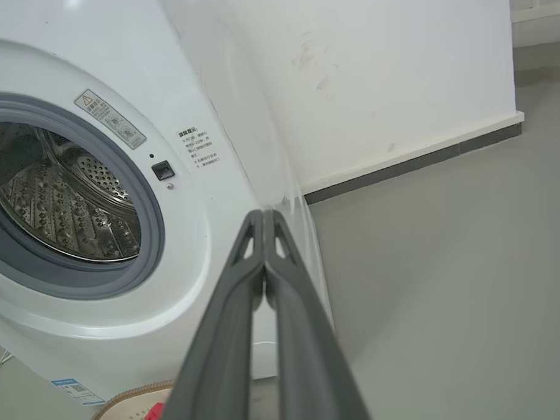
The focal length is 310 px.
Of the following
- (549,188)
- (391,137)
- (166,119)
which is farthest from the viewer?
(391,137)

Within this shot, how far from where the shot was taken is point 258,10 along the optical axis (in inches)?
31.14

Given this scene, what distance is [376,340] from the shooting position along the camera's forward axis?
2.036ft

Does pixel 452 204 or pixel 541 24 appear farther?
pixel 541 24

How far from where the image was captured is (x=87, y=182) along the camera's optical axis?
78.4 cm

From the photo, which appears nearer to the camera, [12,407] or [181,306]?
[181,306]

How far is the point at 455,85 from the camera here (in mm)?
900

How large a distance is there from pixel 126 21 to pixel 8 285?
1.638 ft

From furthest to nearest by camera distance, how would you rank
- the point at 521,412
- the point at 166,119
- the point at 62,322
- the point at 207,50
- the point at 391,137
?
1. the point at 391,137
2. the point at 62,322
3. the point at 521,412
4. the point at 207,50
5. the point at 166,119

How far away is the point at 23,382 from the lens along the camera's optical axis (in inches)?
34.79

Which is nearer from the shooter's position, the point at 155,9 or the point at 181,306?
the point at 155,9

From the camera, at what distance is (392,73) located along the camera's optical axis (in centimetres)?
88.0

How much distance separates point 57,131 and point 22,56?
0.275ft

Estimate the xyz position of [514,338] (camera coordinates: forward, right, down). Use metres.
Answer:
(0.528, 0.394, 0.216)

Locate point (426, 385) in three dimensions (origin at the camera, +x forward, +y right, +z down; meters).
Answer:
(0.521, 0.243, 0.292)

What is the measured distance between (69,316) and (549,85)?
167.1cm

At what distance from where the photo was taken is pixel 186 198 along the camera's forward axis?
1.295ft

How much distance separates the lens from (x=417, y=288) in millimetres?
681

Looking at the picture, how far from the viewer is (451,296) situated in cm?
63.5

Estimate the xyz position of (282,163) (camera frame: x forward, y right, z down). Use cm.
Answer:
(73.3, 0.6, -11.3)

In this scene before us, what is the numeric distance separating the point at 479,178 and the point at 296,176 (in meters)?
0.530

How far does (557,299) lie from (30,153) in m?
1.125

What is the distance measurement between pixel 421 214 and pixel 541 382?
47.0 cm
